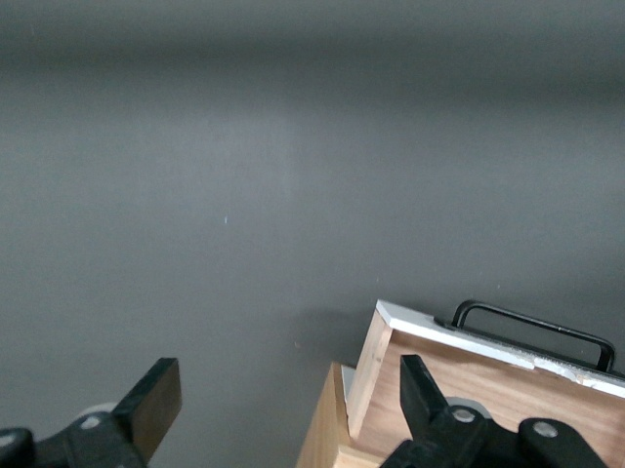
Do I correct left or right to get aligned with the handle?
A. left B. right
B
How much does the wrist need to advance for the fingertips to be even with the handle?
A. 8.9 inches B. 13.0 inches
A
